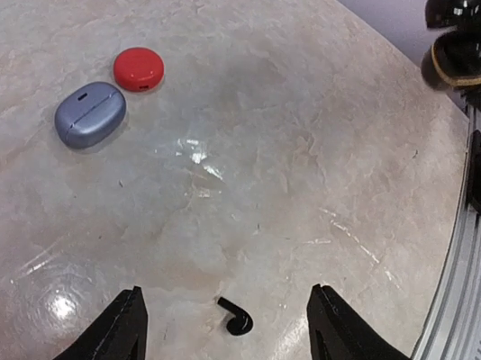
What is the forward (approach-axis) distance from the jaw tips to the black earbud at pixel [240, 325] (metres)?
roughly 0.060 metres

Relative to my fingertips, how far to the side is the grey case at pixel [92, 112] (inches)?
4.0 inches left

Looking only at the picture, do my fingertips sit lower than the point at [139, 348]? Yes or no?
no

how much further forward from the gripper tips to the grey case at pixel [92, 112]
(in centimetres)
roughly 15.8 centimetres

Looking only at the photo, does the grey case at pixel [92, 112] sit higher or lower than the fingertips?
higher

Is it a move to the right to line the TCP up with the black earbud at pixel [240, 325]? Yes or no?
yes

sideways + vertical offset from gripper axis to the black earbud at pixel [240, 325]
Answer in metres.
0.012 metres right; 0.111 metres down

